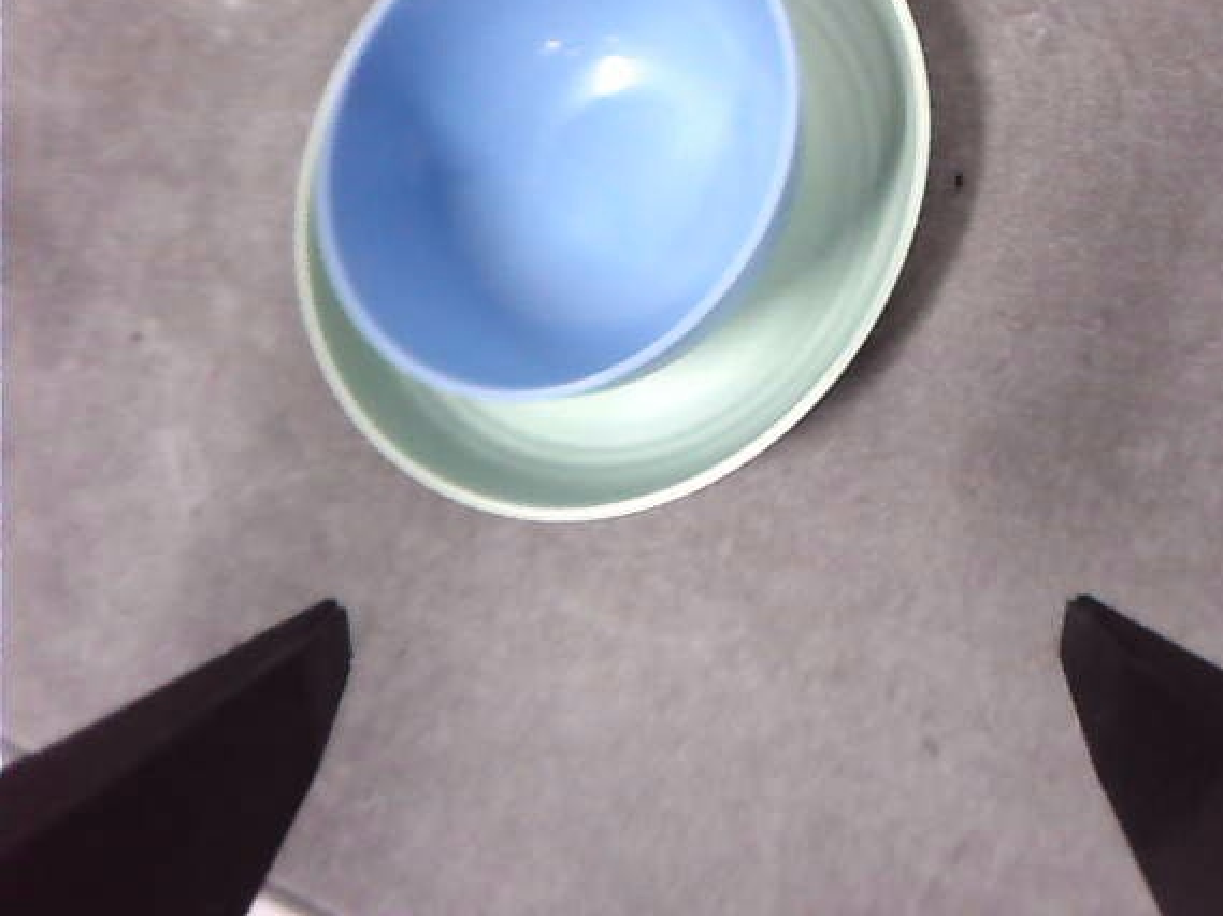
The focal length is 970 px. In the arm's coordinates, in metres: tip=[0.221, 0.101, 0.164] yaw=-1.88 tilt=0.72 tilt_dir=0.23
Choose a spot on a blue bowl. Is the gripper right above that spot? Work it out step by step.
Blue bowl: pixel (557, 138)
Going straight down, the gripper lands at: (927, 628)
Gap right in the picture: about -0.109 m
Gap up in the picture: about 0.151 m
Picture right, in the arm's axes = (cos(yaw), sin(yaw)) = (cos(-1.88), sin(-1.88)) = (-0.304, -0.953)
Picture up, in the arm's axes = (-sin(yaw), cos(yaw)) = (0.953, -0.304)
Move = gap right * picture right + gap up * picture up = -0.109 * (-0.304, -0.953) + 0.151 * (0.953, -0.304) = (0.177, 0.058) m
Goal = tip + move = (0.221, 0.101) + (0.177, 0.058) = (0.398, 0.159) m
Length of the move = sqrt(0.177^2 + 0.058^2) = 0.186 m
Lined up (within 0.02 m)? 0.186 >= 0.02, so no
